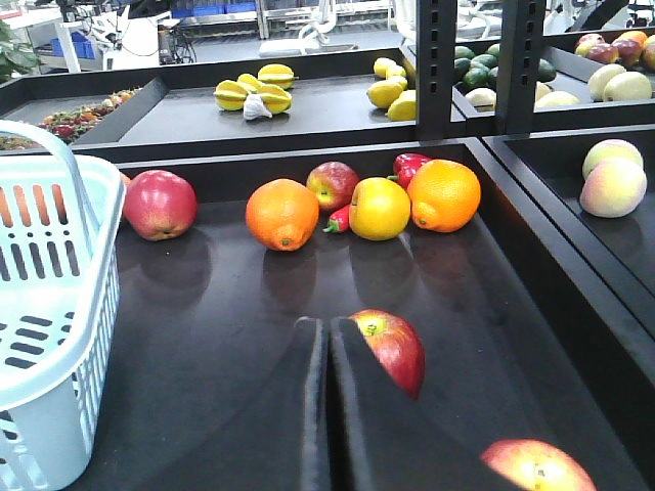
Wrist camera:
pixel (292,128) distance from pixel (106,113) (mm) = 533
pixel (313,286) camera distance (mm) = 602
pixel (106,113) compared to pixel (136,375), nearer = pixel (136,375)
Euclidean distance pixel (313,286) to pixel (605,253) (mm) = 308
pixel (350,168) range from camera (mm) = 753
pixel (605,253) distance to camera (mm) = 506
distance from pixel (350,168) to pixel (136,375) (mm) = 411
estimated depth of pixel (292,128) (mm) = 1125
